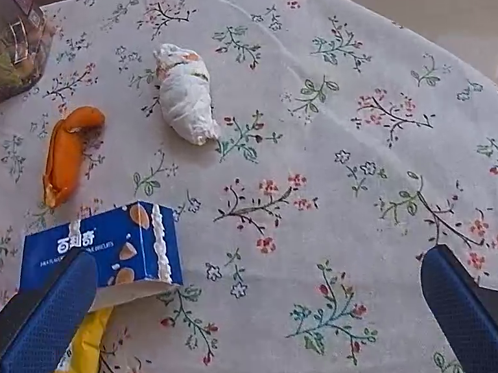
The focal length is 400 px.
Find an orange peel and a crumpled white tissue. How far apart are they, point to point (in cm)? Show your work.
Orange peel: pixel (67, 152), depth: about 26.0 cm
Crumpled white tissue: pixel (186, 96), depth: about 25.5 cm
Gap in the image plane: about 9.7 cm
Depth gap = 26.0 - 25.5 = 0.5 cm
Total distance = sqrt(gap in the image plane^2 + depth gap^2) = sqrt(9.7^2 + 0.5^2) = 9.7 cm
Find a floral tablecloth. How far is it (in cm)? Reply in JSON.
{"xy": [391, 171], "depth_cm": 22.7}
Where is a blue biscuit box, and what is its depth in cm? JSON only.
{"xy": [106, 245], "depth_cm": 21.1}
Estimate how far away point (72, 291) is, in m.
0.093
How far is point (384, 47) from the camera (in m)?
0.296
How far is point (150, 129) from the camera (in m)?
0.280
